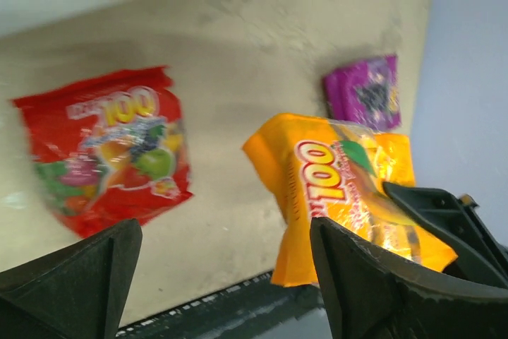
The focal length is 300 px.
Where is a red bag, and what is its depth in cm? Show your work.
Pixel: (104, 123)
Endpoints: (37, 173), (184, 133)
Size in the image = √((184 − 37)² + (173 − 133)²) = 152 px
Physical size ≈ 12.9 cm
Distance from the camera = focal length × physical size / size in the image = 300 × 12.9 / 152 = 25.5 cm
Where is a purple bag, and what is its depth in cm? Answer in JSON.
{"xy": [361, 84], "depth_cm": 48.3}
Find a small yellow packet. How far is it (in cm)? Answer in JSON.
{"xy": [326, 162], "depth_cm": 22.2}
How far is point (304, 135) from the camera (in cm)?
23.2
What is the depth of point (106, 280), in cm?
10.8
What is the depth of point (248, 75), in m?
0.408
